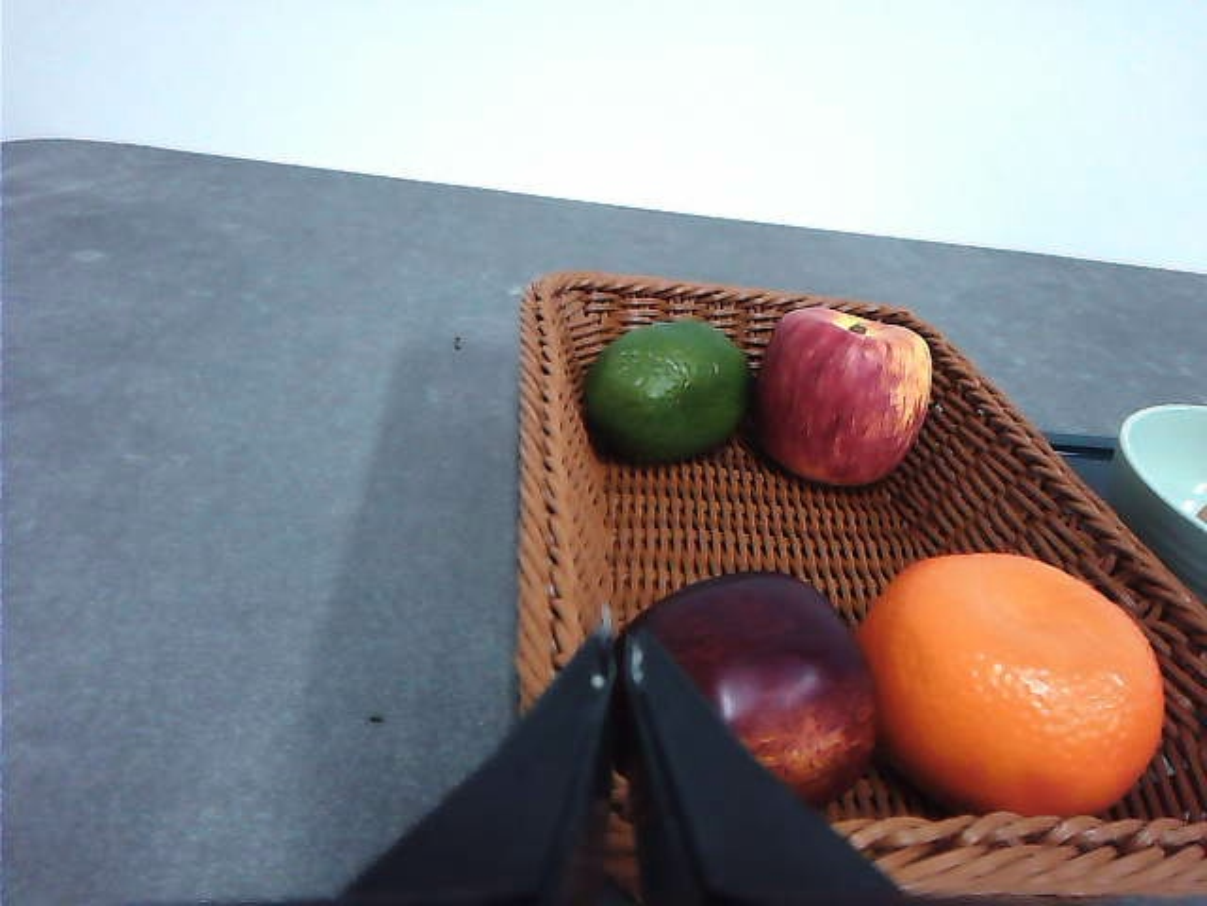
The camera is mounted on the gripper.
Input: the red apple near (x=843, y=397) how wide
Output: 68 mm
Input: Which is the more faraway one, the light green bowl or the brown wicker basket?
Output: the light green bowl
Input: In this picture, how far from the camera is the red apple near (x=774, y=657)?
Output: 200 mm
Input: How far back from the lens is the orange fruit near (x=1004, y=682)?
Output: 210 mm
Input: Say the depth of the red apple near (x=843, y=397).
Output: 334 mm
